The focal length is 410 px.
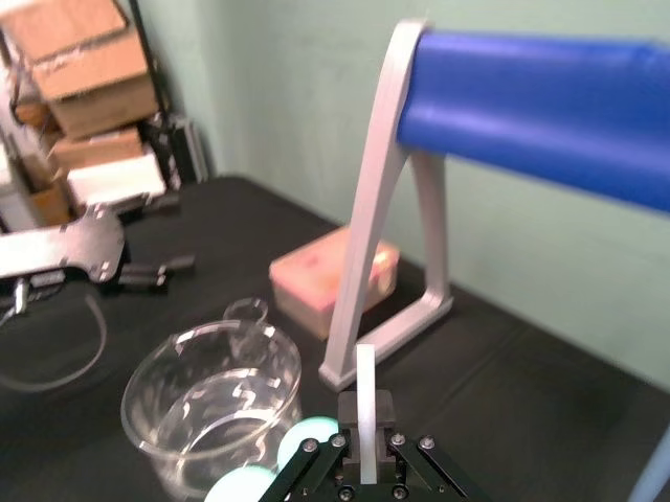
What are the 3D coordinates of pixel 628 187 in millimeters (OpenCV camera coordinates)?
(134, -32, 189)

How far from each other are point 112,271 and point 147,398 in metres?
0.13

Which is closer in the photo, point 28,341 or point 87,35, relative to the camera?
point 28,341

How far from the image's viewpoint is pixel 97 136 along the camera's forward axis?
5.123ft

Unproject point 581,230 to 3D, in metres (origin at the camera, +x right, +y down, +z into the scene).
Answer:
(0.360, -0.040, 0.607)

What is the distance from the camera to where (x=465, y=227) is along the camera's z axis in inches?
30.57

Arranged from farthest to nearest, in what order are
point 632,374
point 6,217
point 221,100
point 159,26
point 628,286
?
point 159,26
point 221,100
point 6,217
point 628,286
point 632,374

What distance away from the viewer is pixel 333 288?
1.299ft

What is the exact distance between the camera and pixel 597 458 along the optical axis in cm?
29.6

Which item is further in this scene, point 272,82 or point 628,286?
point 272,82

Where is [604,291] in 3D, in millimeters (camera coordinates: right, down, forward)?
(400, 51, 615)

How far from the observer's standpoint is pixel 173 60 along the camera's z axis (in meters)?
1.53

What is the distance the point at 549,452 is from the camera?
0.30 meters

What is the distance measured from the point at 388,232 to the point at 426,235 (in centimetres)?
58.5

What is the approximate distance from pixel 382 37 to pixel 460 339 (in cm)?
60.0

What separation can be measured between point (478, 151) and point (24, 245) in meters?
0.35

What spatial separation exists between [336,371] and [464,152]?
0.678ft

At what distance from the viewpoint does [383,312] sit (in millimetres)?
444

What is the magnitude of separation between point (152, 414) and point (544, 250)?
24.67 inches

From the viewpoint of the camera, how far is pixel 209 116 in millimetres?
1482

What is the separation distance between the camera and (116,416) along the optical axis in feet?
1.14

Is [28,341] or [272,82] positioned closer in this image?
[28,341]

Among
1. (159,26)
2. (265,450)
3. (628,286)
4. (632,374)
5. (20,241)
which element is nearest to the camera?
(265,450)
